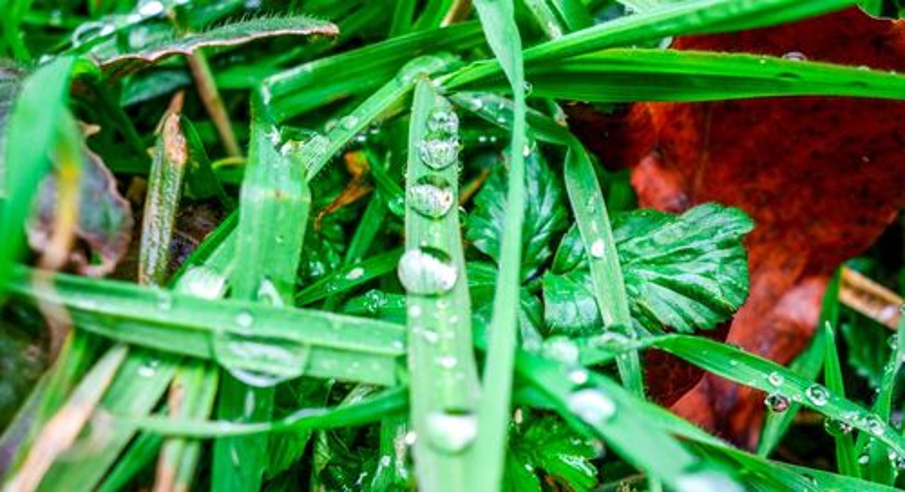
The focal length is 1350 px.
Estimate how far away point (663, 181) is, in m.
0.119
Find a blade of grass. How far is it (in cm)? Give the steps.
Location: (802, 369)
Opposite edges: (764, 456), (838, 274)
Size in the image = sqrt((838 - 764)^2 + (456 - 274)^2) = 196 px
Actual size ≈ 1.7 cm
Distance = focal length * actual size / size in the image = 1350 * 1.7 / 196 = 11.7 cm
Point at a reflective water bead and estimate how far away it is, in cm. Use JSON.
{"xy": [428, 272], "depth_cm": 9.1}
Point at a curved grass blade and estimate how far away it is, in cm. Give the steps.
Location: (286, 424)
Opposite edges: (120, 416), (406, 402)
Size in the image = sqrt((406 - 120)^2 + (416 - 402)^2) = 286 px
Actual size ≈ 1.8 cm
Distance = focal length * actual size / size in the image = 1350 * 1.8 / 286 = 8.5 cm
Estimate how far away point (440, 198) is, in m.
0.096
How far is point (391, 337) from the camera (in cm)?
8.8
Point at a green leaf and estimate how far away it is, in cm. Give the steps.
Location: (661, 270)
Opposite edges: (545, 293), (744, 254)
Size in the image = sqrt((744 - 545)^2 + (293 - 254)^2) = 203 px
Actual size ≈ 1.6 cm
Distance = focal length * actual size / size in the image = 1350 * 1.6 / 203 = 10.6 cm
